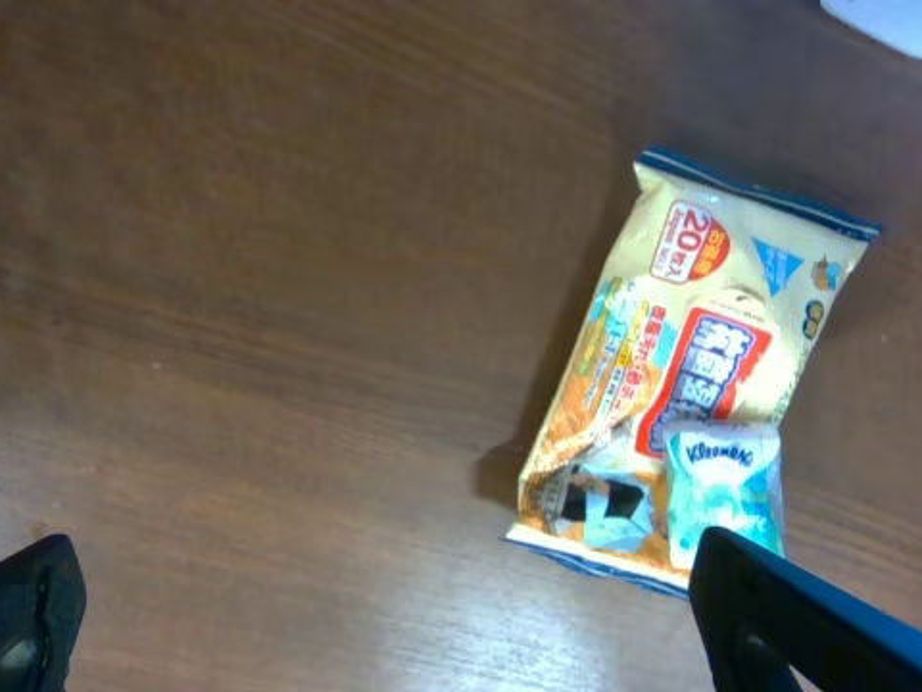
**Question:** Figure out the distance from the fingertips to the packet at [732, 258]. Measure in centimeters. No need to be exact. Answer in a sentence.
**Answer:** Distance from the claw tips to the packet at [732, 258] is estimated at 29 cm.

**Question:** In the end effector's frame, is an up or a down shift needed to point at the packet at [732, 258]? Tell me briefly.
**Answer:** You'd move down.

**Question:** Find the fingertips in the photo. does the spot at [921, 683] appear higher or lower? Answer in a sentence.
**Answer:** In the photo, the spot at [921, 683] appears lower than the fingertips.

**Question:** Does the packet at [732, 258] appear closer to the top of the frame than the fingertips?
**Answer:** Yes.

